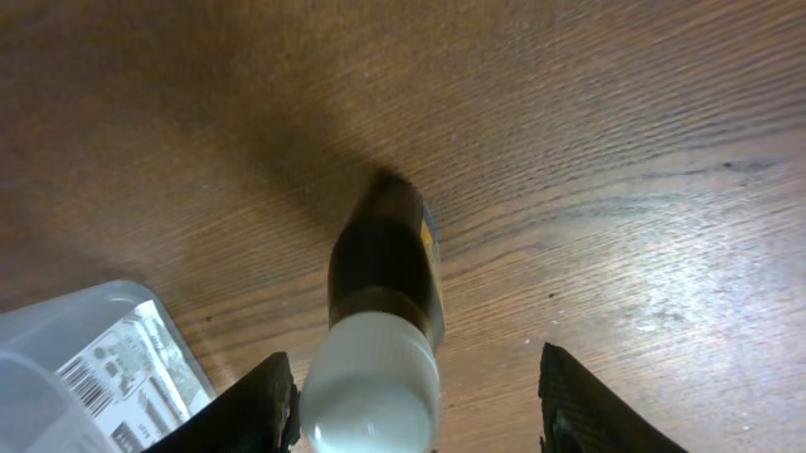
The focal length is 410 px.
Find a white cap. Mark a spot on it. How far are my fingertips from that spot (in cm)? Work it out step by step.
Where the fingertips would meet: at (398, 375), depth: about 9.5 cm
White cap: at (370, 390), depth: about 8.3 cm
Forward = object depth - fingertip depth = 8.3 - 9.5 = -1.2 cm
Right of the fingertips: about -0.6 cm
Down from the fingertips: about -0.1 cm
Distance = sqrt(forward^2 + right^2 + down^2) = sqrt((-1.2)^2 + (-0.6)^2 + (-0.1)^2) = 1.3 cm
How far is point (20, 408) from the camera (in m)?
0.135
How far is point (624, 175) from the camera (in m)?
0.173
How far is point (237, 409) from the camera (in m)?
0.068
